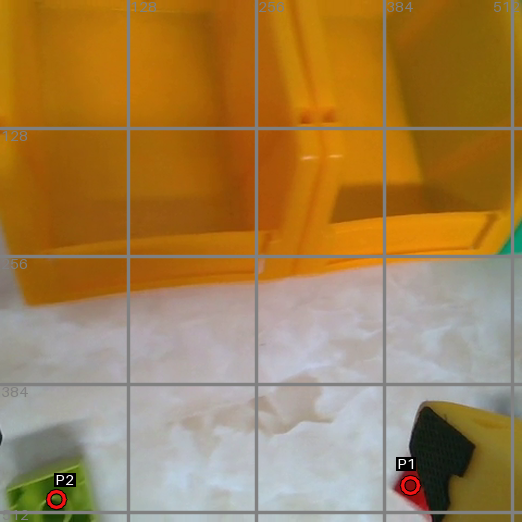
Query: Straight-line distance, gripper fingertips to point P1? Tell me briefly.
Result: Measured at the fingertips, my distance to point P1 is 18.6 centimeters.
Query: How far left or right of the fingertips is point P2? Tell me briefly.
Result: Compared with the fingertips, point P2 sits off to the side by 6.0 centimeters left.
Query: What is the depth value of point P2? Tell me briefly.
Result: Point P2 is at a depth of 17.4 centimeters.
